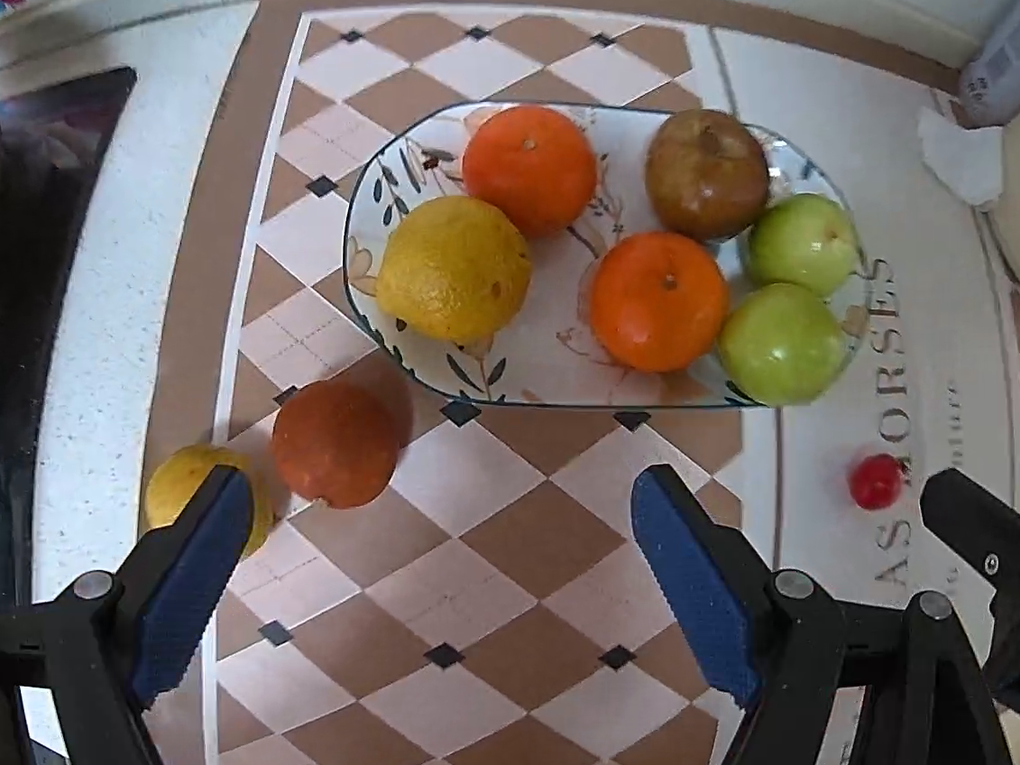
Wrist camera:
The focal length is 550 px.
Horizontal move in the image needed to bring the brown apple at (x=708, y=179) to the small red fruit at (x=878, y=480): right.
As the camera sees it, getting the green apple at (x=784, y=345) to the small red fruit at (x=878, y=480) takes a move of 8.6 cm right, 7.3 cm down and 1.5 cm forward.
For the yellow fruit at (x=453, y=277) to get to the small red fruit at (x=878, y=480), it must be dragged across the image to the right.
